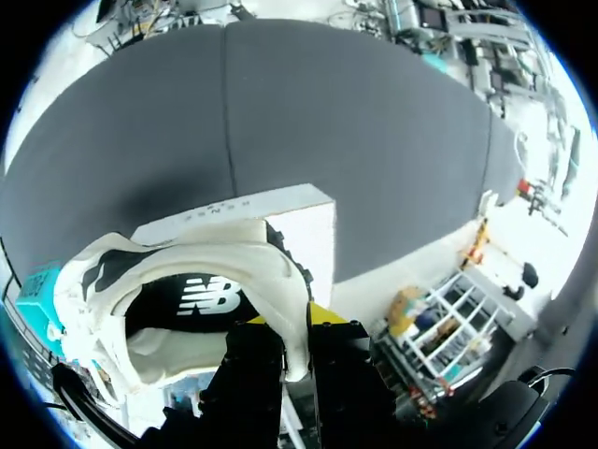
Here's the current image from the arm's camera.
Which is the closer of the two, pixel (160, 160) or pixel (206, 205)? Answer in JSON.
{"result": "pixel (160, 160)"}
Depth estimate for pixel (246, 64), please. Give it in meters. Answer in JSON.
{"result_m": 0.242}
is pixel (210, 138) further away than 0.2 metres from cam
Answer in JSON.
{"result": true}
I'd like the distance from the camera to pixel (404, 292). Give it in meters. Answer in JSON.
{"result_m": 2.401}
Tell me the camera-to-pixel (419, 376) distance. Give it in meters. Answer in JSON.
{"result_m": 1.784}
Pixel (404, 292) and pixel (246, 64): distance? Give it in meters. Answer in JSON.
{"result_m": 2.905}
